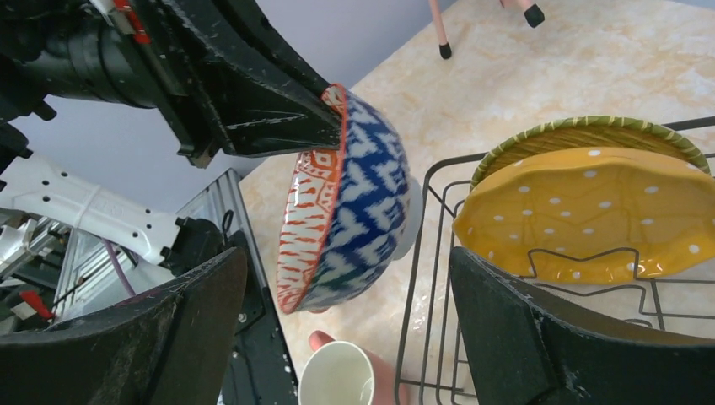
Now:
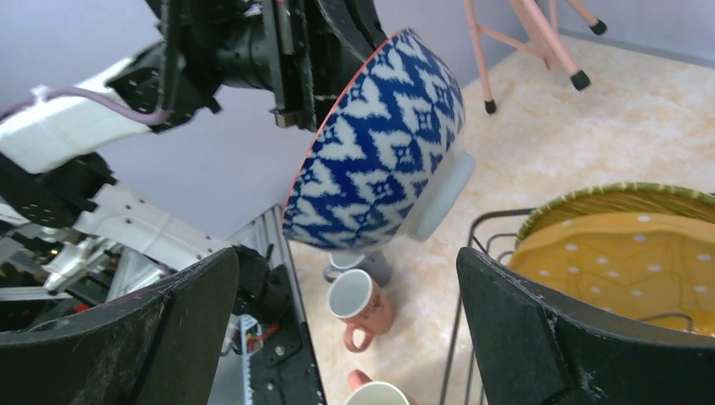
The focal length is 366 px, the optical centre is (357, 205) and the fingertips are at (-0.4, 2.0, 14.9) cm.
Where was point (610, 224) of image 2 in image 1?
[561, 161]
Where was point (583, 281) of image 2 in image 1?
[537, 223]
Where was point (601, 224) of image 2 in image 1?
[552, 162]
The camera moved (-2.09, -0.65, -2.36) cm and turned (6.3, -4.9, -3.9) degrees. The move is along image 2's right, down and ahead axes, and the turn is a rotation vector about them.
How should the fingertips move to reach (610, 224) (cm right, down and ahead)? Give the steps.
Same point in image 1: (561, 161)
Lens distortion: small
Without the rotation = (561, 161) rotated by (-6.3, 4.9, 3.9) degrees = (604, 216)
Shift in y = 216 - 224 = -8 px, too small to triangulate
Depth by eye ≈ 24.8 cm
Right of the camera ≈ 17.3 cm
Down from the camera ≈ 1.4 cm
From the fingertips = (right, down, depth) - fingertips = (17.3, 1.4, 24.8) - (-0.4, 2.0, 14.9) = (17.7, -0.6, 9.9) cm
Between the fingers? no
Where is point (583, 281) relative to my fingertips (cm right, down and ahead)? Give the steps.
Same point in image 1: (537, 223)
Lens distortion: small
Without the rotation = (537, 223) rotated by (-6.3, 4.9, 3.9) degrees = (577, 280)
Shift in x = 577 - 583 = -6 px, too small to triangulate
Depth by eye ≈ 31.9 cm
Right of the camera ≈ 19.9 cm
Down from the camera ≈ 6.7 cm
From the fingertips = (right, down, depth) - fingertips = (19.9, 6.7, 31.9) - (-0.4, 2.0, 14.9) = (20.3, 4.7, 17.0) cm
Between the fingers? no
